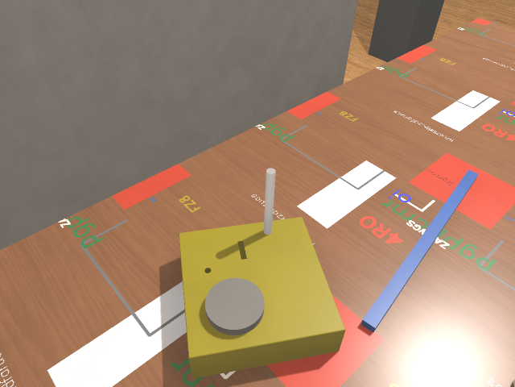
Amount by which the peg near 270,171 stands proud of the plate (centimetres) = 7
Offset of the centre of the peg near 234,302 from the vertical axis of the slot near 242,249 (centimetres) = 6
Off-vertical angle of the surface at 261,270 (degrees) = 90
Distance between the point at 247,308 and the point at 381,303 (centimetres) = 12
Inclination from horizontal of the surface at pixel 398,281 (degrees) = 1
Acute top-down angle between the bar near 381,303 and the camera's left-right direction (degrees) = 51
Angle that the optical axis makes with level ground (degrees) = 43
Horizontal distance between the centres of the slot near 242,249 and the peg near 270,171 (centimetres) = 3
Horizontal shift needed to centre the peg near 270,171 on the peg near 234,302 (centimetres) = 8
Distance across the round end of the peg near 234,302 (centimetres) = 4
